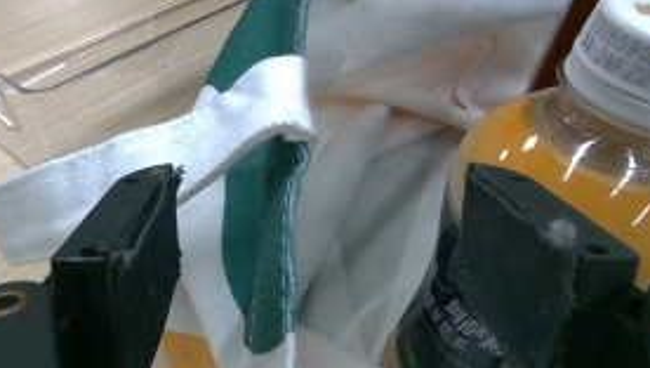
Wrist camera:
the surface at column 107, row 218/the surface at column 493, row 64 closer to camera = the surface at column 107, row 218
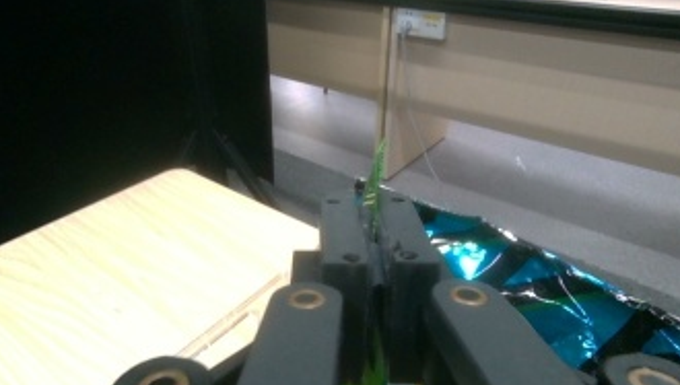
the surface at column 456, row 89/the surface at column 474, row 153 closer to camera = the surface at column 456, row 89
